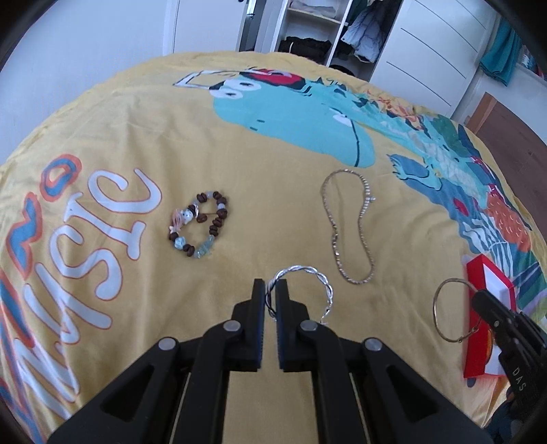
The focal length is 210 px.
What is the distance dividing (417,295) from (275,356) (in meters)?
0.181

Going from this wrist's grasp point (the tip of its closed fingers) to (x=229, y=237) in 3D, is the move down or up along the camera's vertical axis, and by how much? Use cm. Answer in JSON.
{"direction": "up", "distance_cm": 2.8}

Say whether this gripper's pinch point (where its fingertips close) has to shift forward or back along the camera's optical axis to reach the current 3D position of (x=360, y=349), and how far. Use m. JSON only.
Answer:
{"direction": "back", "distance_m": 0.070}

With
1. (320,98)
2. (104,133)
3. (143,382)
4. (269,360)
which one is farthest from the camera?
(320,98)

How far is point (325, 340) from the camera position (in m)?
0.064

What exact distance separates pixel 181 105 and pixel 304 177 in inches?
10.28

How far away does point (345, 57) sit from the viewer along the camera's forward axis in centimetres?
101.3

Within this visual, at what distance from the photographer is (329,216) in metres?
0.227

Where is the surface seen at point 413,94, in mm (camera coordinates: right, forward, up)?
(982, 964, 933)

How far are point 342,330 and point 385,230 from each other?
0.142 metres

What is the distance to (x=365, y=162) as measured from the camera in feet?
1.028

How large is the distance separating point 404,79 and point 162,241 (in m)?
1.586

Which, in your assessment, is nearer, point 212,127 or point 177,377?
point 177,377

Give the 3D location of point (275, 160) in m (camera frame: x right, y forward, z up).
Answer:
(0.006, 0.258, 0.089)

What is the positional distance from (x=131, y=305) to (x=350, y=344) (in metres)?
0.158

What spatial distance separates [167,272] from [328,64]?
4.907ft

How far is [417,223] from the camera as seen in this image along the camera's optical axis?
0.259 metres

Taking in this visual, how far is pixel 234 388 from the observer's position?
0.390 ft

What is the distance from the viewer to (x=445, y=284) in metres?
0.210

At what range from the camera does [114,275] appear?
0.141 metres

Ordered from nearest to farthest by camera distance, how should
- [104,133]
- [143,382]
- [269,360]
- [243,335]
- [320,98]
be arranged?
[143,382] → [243,335] → [269,360] → [104,133] → [320,98]

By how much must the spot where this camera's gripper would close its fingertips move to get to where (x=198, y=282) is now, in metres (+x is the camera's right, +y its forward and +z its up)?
(-0.059, 0.033, -0.008)

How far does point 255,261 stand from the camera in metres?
0.184

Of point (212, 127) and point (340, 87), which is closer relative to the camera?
point (212, 127)

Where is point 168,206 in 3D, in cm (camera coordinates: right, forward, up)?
(-10.3, 19.4, 2.4)

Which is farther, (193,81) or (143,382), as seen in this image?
(193,81)

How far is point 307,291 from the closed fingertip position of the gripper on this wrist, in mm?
60
